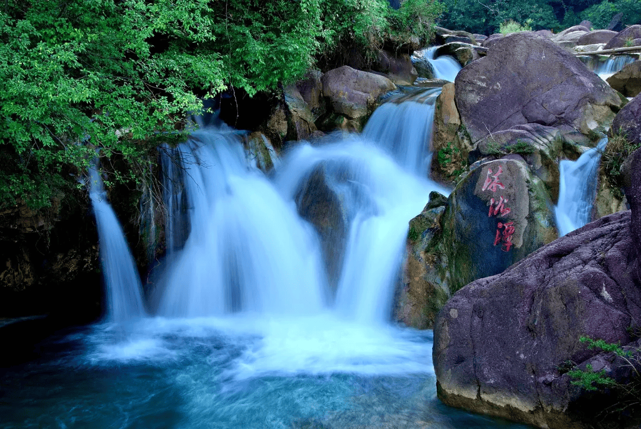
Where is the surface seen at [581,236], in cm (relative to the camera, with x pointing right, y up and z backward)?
(245, -21, -441)

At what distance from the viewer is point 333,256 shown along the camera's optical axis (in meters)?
8.41

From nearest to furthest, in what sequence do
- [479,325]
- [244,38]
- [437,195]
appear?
[479,325] → [437,195] → [244,38]

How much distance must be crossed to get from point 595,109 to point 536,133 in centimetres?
236

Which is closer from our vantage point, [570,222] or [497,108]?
[570,222]

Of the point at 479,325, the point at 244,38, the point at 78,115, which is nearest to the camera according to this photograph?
the point at 479,325

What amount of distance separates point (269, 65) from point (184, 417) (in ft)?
22.5

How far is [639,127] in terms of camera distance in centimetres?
662

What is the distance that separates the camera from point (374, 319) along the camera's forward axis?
7.55 meters

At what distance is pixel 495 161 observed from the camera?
21.4 ft

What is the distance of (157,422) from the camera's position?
197 inches

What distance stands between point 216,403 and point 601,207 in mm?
6017

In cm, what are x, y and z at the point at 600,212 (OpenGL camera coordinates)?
(414, 3, -695)

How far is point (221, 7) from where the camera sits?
375 inches

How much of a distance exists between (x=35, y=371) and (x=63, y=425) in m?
1.76

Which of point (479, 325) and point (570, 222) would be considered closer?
point (479, 325)

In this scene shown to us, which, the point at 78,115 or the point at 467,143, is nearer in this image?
the point at 78,115

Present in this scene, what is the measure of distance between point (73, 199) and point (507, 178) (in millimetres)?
6887

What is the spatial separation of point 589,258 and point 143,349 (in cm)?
598

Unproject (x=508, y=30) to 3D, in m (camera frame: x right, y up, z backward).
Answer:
(10.80, 10.55, -26.92)

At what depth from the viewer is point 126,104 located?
21.0ft

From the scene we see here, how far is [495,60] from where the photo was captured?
10.1 m

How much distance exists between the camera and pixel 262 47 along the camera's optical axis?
29.7ft
